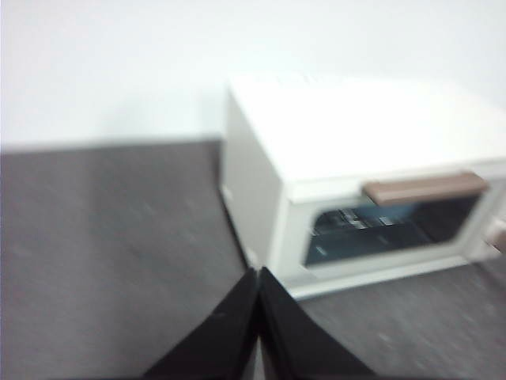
Please report the distance between the fingertips and the cream-white toaster oven @ (359, 181). Tell me briefly. Estimated at 24.1 cm.
